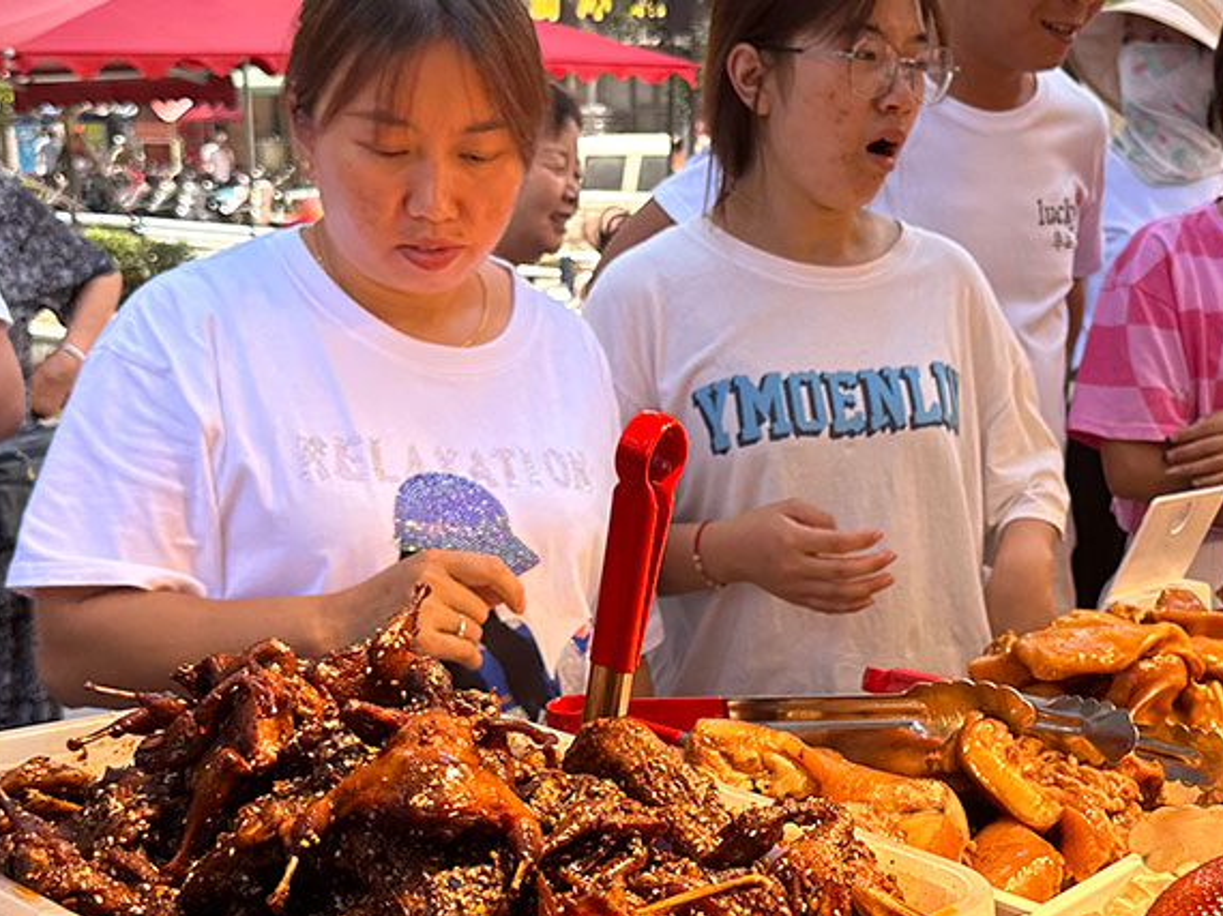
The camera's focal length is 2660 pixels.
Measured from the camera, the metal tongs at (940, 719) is 122 centimeters away.
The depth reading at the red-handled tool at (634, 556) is 101 centimeters.
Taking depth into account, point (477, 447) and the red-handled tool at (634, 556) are 43 centimeters apart.
